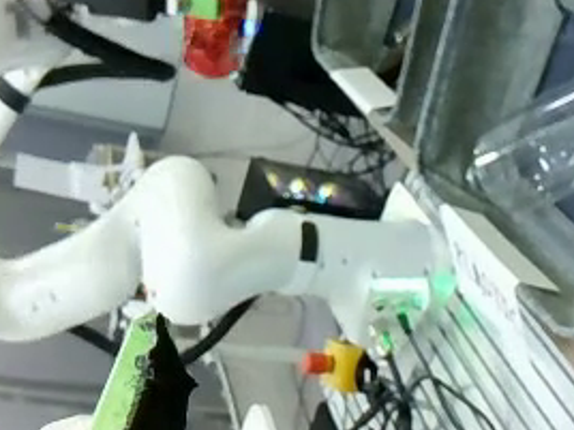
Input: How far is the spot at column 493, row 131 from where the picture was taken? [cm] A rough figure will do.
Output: ~70 cm
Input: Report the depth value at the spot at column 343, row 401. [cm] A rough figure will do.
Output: ~127 cm
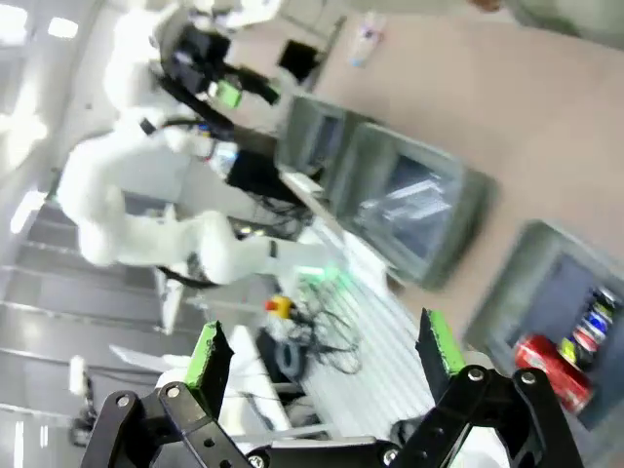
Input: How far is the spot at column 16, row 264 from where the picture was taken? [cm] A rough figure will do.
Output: ~300 cm
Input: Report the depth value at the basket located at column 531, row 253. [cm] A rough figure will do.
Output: ~43 cm
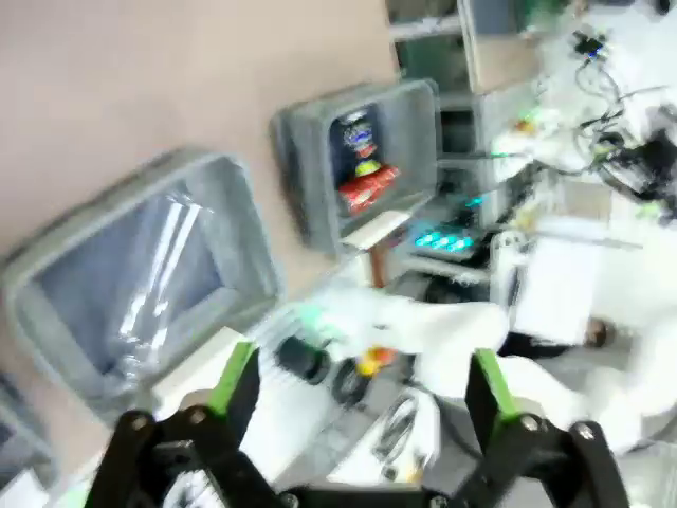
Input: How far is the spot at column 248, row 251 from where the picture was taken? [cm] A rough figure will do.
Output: ~48 cm
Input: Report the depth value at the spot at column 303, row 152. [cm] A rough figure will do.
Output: ~50 cm
